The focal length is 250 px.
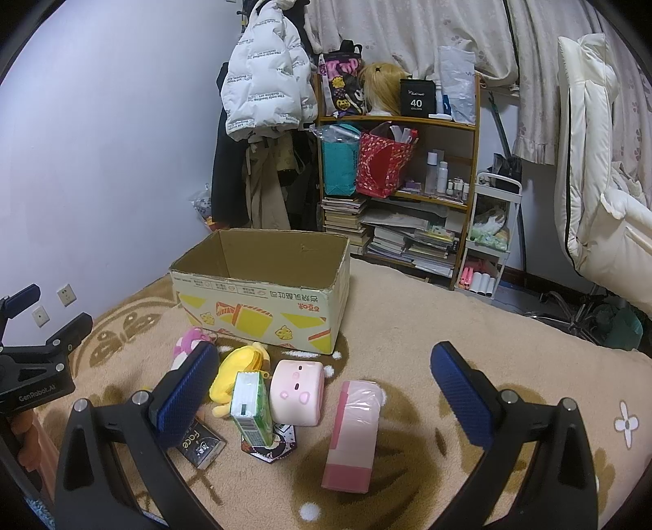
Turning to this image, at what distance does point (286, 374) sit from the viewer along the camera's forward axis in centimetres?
25.5

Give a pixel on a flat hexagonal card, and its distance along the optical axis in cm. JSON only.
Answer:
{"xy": [273, 450], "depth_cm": 21.8}

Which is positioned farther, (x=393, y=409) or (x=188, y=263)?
(x=188, y=263)

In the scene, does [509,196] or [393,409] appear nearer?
[393,409]

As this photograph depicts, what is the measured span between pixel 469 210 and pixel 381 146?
1.407 ft

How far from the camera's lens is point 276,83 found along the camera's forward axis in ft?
2.409

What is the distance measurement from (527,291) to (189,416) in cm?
151.0

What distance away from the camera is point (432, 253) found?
3.537 feet

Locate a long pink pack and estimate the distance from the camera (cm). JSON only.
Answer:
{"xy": [353, 431], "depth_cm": 22.6}

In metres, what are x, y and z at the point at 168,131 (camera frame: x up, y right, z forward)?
(0.705, -0.795, 0.941)

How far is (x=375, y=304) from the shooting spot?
423 mm

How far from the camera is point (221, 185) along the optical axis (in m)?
1.078

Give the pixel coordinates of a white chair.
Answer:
(595, 171)

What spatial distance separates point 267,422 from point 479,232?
0.993 meters

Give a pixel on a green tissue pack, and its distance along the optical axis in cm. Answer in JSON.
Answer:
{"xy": [250, 407], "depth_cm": 19.4}

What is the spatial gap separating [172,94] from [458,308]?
147.8 centimetres

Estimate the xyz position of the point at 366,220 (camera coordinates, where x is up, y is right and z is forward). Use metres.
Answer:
(0.233, 0.189, 1.142)

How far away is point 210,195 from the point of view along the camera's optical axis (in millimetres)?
1188

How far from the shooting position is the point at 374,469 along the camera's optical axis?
198 mm

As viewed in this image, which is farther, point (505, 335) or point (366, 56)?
point (366, 56)

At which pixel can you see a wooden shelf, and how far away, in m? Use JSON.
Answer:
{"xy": [435, 199], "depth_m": 0.925}

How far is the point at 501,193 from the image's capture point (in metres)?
0.740

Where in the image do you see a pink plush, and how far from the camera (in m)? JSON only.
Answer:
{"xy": [184, 345], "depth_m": 0.294}
